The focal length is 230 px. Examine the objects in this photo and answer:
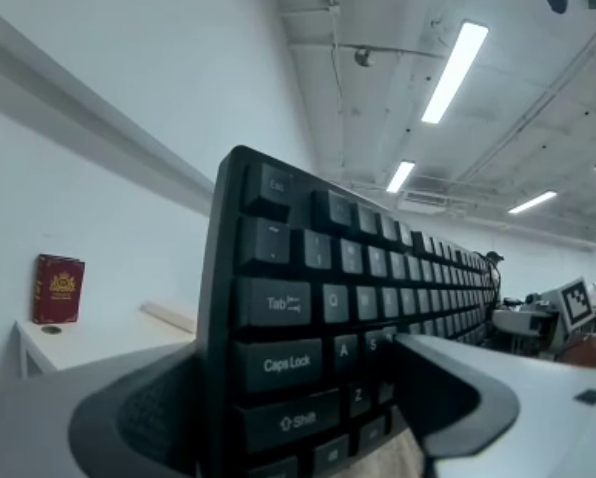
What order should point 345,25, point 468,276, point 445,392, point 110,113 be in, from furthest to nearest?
point 345,25
point 110,113
point 468,276
point 445,392

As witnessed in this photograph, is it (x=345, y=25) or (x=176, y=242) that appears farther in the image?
(x=345, y=25)

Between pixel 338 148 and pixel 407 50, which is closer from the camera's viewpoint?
pixel 407 50

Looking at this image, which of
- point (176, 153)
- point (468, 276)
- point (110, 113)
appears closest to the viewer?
point (468, 276)

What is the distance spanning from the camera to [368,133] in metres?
2.80

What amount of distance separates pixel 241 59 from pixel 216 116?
1.319 feet

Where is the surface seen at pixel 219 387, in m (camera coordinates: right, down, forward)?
(-0.029, 0.056, 0.077)

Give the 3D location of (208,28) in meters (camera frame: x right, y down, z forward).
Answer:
(-0.388, -0.897, 0.740)

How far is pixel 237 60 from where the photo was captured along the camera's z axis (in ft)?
3.34

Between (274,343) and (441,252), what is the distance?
0.14m

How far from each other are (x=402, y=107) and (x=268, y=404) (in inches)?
113.90

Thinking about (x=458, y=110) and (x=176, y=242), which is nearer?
(x=176, y=242)

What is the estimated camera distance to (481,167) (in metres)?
2.81

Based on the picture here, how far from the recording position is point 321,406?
0.287 feet

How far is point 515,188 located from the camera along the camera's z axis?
306.8 centimetres

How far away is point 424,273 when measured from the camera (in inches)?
5.50

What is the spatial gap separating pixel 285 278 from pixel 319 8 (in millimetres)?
1994

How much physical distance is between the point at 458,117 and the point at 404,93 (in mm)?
752

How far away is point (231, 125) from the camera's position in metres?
1.12

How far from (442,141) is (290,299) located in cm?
339.9

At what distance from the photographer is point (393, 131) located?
8.812ft

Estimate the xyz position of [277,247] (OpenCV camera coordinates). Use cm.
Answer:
(-0.8, 0.4, 9.5)

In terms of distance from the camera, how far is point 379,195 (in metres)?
4.12
